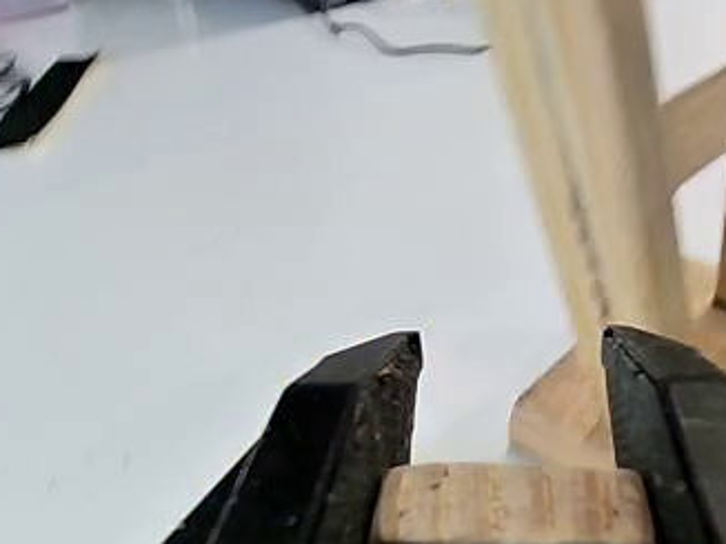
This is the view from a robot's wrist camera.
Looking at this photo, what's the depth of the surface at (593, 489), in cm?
6.7 centimetres
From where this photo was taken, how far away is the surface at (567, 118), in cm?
14.9 centimetres
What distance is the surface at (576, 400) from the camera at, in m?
0.242 metres
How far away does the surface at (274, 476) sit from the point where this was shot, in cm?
6.7 centimetres
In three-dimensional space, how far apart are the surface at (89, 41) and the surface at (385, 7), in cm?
30.6 centimetres
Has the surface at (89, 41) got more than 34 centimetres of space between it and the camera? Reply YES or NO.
YES
